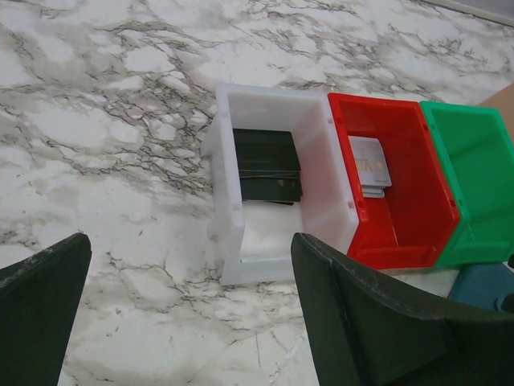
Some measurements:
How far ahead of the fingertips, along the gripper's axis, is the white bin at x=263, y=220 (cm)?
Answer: 14.0
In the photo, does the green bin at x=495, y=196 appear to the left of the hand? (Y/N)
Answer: N
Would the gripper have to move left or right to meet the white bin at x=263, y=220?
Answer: right
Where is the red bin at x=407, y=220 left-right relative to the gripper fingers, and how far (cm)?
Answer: 23.8 right
